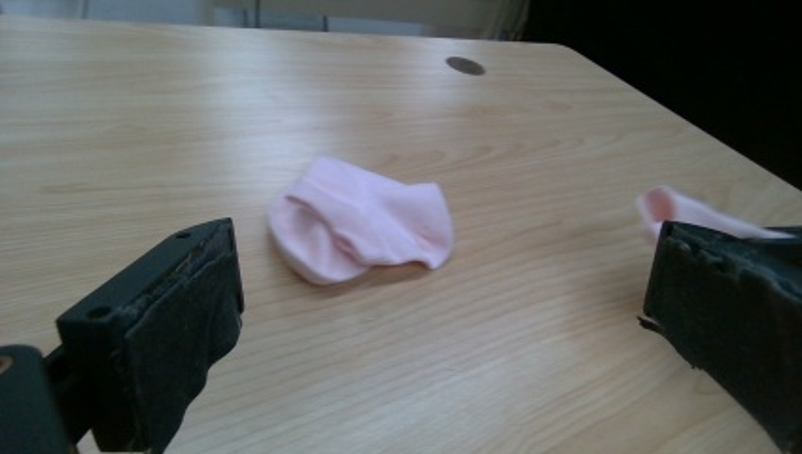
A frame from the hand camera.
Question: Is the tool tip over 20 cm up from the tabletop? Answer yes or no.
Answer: No

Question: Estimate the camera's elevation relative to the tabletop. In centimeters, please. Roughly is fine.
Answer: 17 cm

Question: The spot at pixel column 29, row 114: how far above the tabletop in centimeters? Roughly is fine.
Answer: 0 cm

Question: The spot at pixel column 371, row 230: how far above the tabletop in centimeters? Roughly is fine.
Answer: 2 cm

